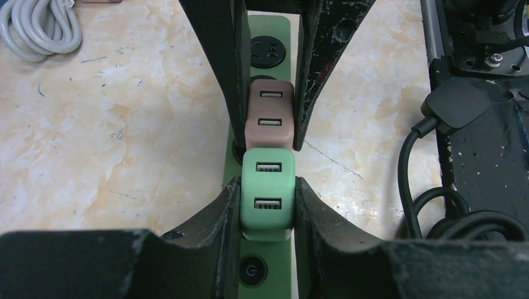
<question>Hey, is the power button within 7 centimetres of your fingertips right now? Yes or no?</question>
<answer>yes</answer>
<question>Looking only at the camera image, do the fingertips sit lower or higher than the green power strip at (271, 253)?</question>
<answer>higher</answer>
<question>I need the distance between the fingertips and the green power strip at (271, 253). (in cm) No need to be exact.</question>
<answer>~4 centimetres</answer>
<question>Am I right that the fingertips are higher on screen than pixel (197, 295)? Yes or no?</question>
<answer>yes</answer>
